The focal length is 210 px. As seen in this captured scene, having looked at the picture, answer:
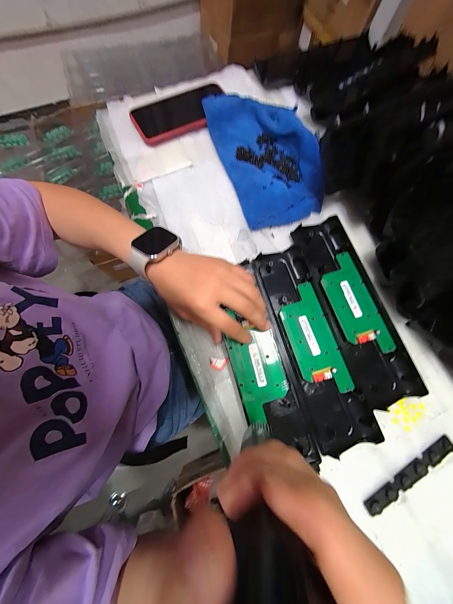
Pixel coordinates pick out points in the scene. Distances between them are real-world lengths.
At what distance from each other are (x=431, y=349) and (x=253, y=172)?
350mm

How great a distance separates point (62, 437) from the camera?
189mm

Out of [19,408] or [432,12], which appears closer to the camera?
[19,408]

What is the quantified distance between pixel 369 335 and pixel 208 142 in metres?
0.375

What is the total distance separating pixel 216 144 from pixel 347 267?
0.927 ft

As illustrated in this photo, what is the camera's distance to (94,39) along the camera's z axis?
972 millimetres

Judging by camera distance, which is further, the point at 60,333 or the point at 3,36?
the point at 3,36

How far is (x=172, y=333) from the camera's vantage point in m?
0.432

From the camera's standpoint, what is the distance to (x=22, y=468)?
158mm

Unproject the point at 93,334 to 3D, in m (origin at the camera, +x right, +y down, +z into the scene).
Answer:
(-0.176, 0.043, 0.276)

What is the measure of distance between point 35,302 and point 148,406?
0.218 metres

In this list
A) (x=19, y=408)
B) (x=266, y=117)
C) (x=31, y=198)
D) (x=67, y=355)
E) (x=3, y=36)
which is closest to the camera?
(x=19, y=408)

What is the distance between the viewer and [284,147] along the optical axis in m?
0.333

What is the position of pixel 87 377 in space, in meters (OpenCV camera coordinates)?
(-0.159, 0.087, 0.240)

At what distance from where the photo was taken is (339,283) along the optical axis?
0.912 feet

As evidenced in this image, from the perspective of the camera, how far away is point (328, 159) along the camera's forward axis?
291mm

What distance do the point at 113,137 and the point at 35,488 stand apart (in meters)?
0.454

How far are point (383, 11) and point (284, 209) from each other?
1.406 ft

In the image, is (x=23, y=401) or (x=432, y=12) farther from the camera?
(x=432, y=12)

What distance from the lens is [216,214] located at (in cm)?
30.4

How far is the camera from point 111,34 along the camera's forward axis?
0.980m

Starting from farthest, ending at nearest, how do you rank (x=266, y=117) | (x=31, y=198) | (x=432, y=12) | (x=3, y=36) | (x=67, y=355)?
(x=3, y=36)
(x=432, y=12)
(x=266, y=117)
(x=31, y=198)
(x=67, y=355)

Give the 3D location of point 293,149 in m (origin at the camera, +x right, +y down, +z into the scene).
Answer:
(0.106, -0.240, 0.328)
